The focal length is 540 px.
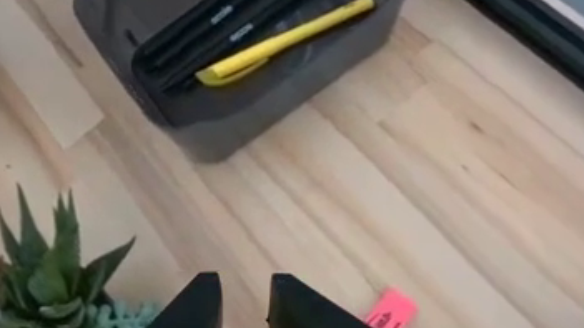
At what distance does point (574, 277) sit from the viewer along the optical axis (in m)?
0.35

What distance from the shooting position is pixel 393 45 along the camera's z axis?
1.352ft

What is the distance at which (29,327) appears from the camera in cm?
26.8

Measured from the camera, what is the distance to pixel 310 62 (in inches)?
14.63

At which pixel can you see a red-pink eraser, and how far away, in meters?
[390,308], 0.344 meters

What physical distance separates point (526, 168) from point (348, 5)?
0.537 ft

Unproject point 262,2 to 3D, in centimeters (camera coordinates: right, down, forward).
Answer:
(-2.5, -12.4, 43.0)

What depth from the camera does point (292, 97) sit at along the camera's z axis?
1.260ft

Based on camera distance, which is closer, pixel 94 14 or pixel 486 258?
pixel 486 258

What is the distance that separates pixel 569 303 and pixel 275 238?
178mm

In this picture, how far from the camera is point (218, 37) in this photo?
42.1 centimetres

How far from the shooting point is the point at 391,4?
37.8 cm

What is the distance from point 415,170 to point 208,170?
0.460ft

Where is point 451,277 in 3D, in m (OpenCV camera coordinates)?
(0.097, 0.071, 0.353)

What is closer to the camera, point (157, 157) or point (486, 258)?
point (486, 258)

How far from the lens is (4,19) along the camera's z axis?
1.474ft

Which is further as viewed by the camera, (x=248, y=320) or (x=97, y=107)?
(x=97, y=107)

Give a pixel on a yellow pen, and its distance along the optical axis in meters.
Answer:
(290, 39), 0.398 meters

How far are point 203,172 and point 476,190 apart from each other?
18.1cm
